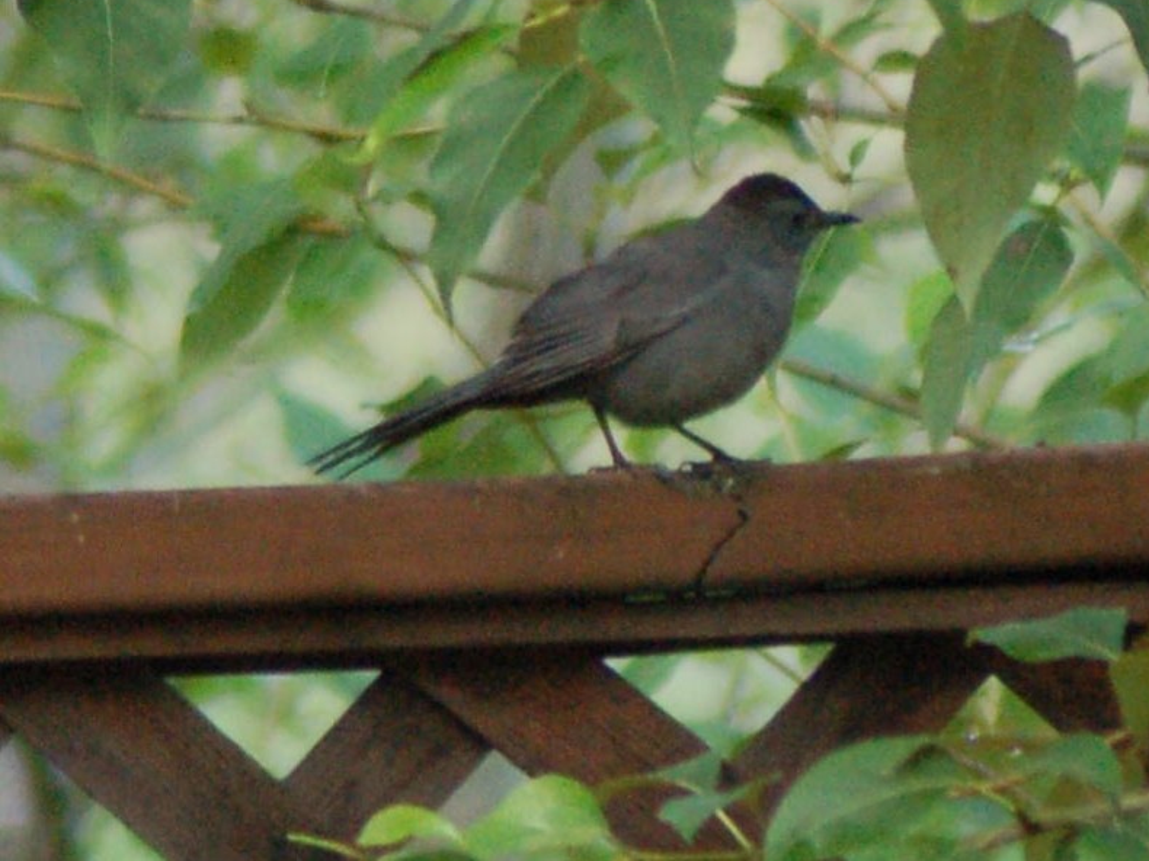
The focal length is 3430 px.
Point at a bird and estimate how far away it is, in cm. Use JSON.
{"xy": [645, 326], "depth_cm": 118.5}
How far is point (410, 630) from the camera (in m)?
0.77
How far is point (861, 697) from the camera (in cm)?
79.0
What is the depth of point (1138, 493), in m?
0.77
